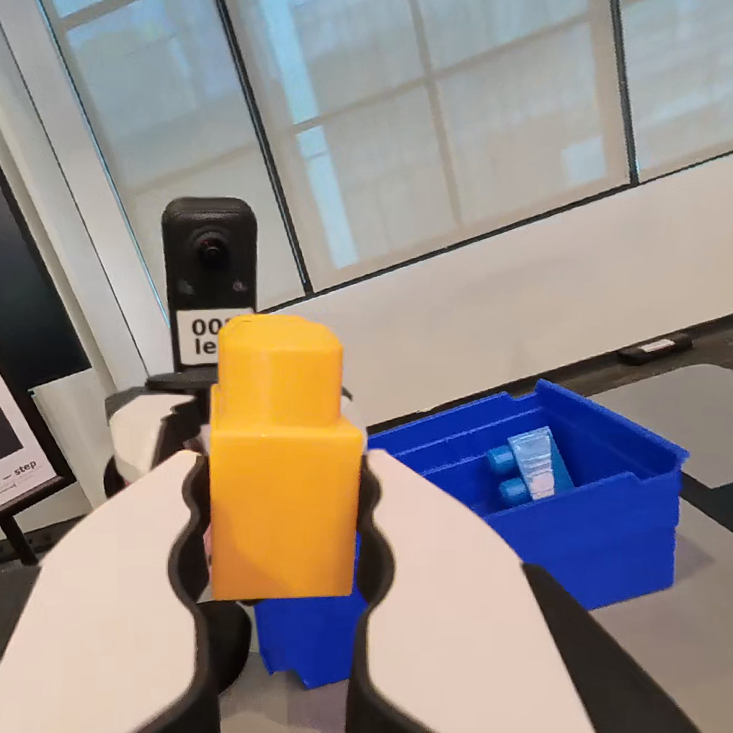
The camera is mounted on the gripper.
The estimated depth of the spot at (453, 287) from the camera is 9.8 ft.
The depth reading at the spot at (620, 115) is 9.9 ft.
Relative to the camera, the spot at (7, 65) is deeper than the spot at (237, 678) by 6.8 ft.
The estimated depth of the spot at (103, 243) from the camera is 9.0 ft.
